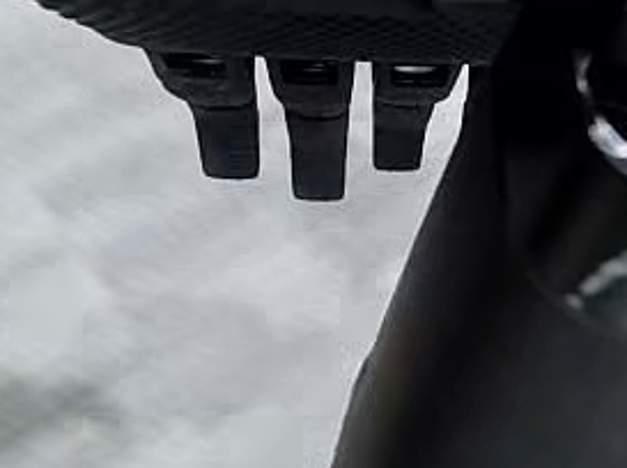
Input: Is the spot at (x=552, y=404) or is the spot at (x=295, y=219) the farther one from the camera? Reply in plain English.
Output: The spot at (x=295, y=219) is the more distant one.
Input: What distance is the spot at (x=143, y=349) from the camera at? Reply in plain English.
Output: 624 millimeters.
Input: What's the range from the camera to the spot at (x=152, y=166)? Reply in plain English.
Output: Estimated at 657 millimeters.
Input: what is the distance from camera to the spot at (x=35, y=193) minus the distance to the spot at (x=164, y=33)
Reply in plain English.
Output: Close to 547 millimeters.
